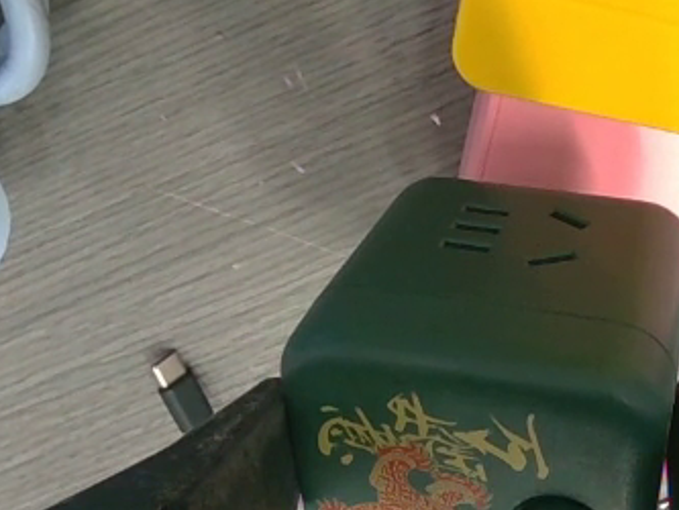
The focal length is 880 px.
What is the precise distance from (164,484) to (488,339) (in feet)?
0.15

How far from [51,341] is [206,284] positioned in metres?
0.04

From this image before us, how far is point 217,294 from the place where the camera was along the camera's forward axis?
9.32 inches

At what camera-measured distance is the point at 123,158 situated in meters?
0.21

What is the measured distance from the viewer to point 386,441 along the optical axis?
0.411 ft

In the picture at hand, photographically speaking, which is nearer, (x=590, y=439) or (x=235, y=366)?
(x=590, y=439)

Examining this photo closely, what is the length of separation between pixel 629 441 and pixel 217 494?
0.170 feet

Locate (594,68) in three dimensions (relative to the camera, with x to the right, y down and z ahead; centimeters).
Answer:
(3.1, -2.3, 10.6)

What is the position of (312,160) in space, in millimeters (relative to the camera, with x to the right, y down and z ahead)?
(-5, -22, 213)

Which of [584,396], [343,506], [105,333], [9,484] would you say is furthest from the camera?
[9,484]

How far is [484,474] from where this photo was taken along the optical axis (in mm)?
121

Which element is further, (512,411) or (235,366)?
(235,366)

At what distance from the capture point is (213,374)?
25.4 cm

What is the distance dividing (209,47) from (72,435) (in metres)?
0.13

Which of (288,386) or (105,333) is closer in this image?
(288,386)

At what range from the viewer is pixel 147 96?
0.20 meters

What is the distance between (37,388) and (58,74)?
9.5cm

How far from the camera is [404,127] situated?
8.21 inches

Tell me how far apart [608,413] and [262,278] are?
13.7cm

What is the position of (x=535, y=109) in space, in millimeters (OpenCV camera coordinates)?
(39, -29, 171)

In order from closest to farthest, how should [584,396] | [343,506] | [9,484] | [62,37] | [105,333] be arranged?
[584,396], [343,506], [62,37], [105,333], [9,484]

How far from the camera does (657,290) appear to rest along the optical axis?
0.412 feet

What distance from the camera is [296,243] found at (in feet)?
0.75
